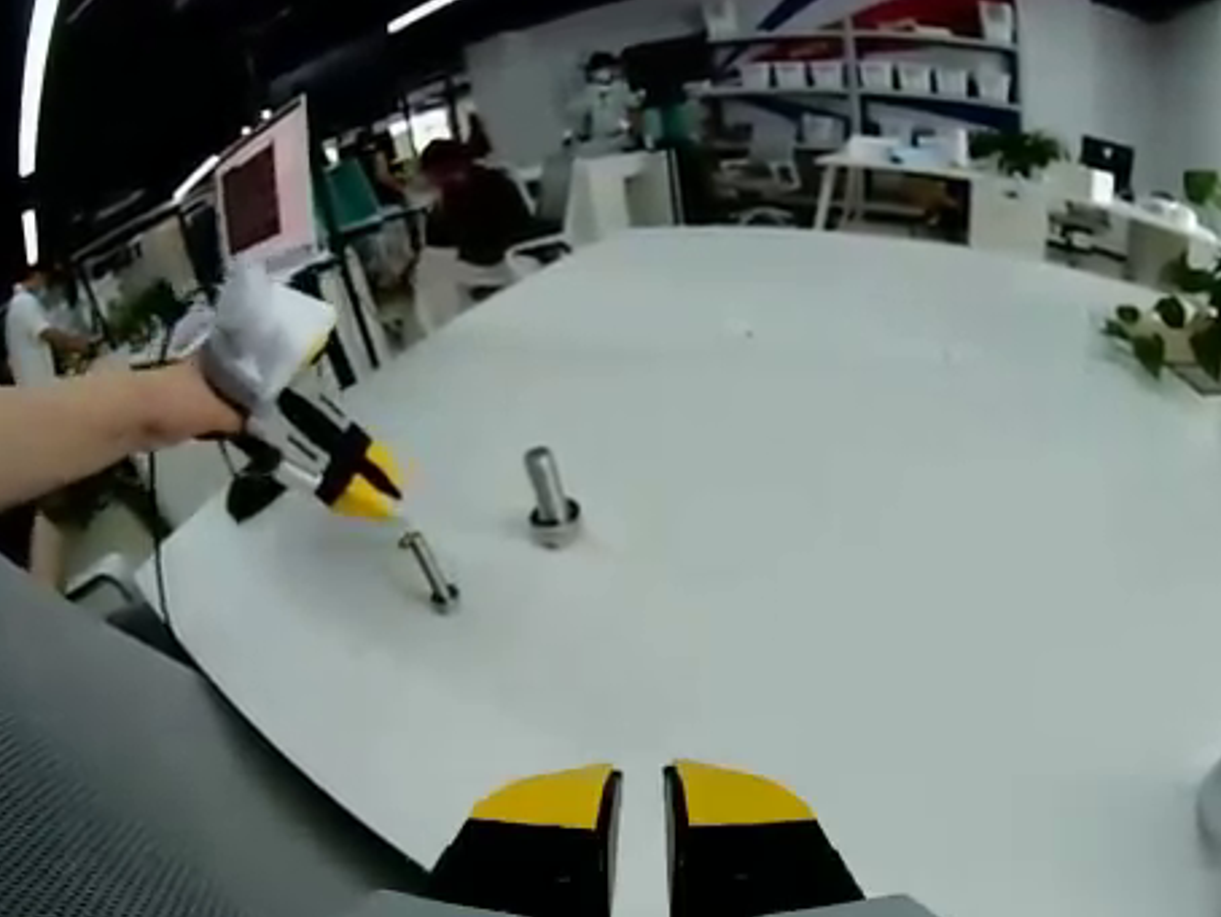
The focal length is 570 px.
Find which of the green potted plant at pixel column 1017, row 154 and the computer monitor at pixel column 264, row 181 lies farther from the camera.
the green potted plant
